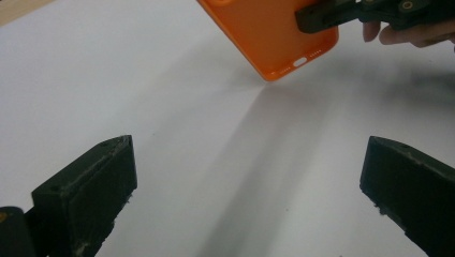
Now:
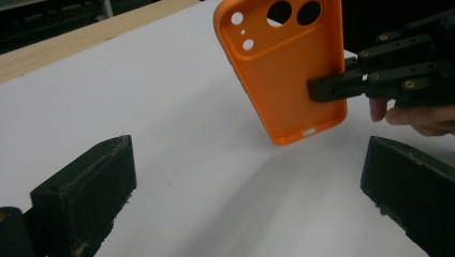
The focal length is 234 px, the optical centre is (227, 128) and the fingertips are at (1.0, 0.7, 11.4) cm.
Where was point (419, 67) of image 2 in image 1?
out of view
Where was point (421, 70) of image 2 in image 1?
out of view
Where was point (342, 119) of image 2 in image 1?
[334, 44]
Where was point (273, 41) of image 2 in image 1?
out of view
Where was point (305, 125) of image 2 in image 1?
[295, 56]
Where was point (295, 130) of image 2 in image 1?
[285, 61]
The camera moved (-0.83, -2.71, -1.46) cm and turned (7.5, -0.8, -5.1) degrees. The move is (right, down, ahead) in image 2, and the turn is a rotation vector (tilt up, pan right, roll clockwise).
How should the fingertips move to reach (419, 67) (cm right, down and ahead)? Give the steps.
Match in image 1: out of view, so can't triangulate
Estimated depth ≈ 16.4 cm
Right of the camera = (x - centre x) × depth / focal length = (419 - 227) × 16.4 / 234 = 13.5 cm
Down from the camera = (y - centre y) × depth / focal length = (67 - 128) × 16.4 / 234 = -4.3 cm
Offset = (right, down, depth) - fingertips = (13.5, -4.3, 16.4) - (1.0, 0.7, 11.4) = (12.5, -5.0, 5.0) cm
Would closing now pinch that exact spot? no
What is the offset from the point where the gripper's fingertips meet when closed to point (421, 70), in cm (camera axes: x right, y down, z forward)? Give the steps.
Match in image 1: out of view, so can't triangulate
Estimated depth ≈ 16.2 cm
Right of the camera ≈ 13.6 cm
Down from the camera ≈ -4.1 cm
Offset = (right, down, depth) - fingertips = (13.6, -4.1, 16.2) - (1.0, 0.7, 11.4) = (12.6, -4.8, 4.8) cm
Would closing now pinch that exact spot? no
